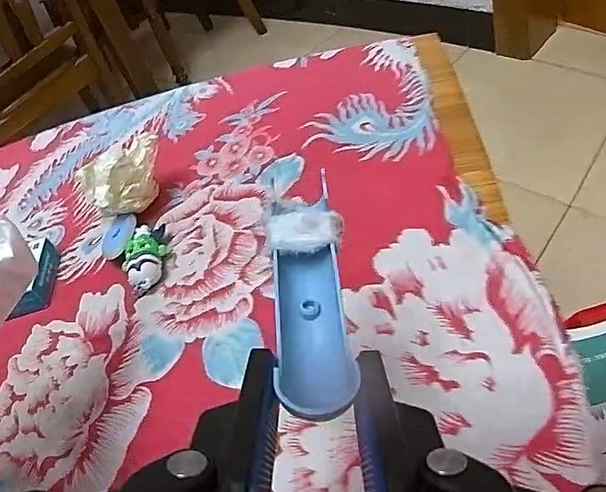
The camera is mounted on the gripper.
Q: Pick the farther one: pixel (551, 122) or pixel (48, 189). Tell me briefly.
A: The farther one is pixel (551, 122).
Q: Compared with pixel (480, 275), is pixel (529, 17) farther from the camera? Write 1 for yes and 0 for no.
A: 1
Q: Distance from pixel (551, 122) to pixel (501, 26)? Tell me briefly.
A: Around 35.3 cm, point to point.
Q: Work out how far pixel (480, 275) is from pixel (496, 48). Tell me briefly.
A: Roughly 130.5 cm in a straight line.
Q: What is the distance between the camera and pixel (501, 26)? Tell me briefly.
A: 124.6 cm or so.
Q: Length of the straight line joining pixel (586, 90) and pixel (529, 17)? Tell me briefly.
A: Best guess: 26.6 cm.
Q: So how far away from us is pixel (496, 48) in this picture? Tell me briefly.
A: The camera is 130.9 cm from pixel (496, 48).
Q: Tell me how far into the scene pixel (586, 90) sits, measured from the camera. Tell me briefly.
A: 112.2 cm, roughly.
